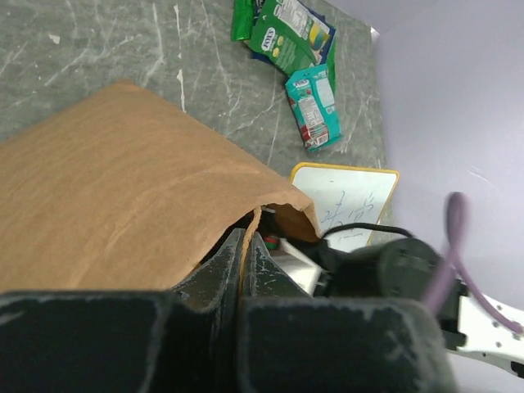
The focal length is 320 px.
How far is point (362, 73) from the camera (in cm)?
86.6
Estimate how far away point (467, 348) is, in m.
0.28
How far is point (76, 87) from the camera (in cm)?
43.5
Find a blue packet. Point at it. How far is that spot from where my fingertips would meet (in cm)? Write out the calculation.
Where the fingertips would meet: at (264, 239), depth ≈ 14.9 cm
Blue packet: at (309, 93), depth ≈ 66.8 cm
Forward = object depth - fingertip depth = 66.8 - 14.9 = 51.9 cm
Right of the fingertips ≈ 10.0 cm
Down from the fingertips ≈ -23.8 cm
Total distance = √(forward² + right² + down²) = √(51.9² + 10.0² + (-23.8)²) = 58.0 cm
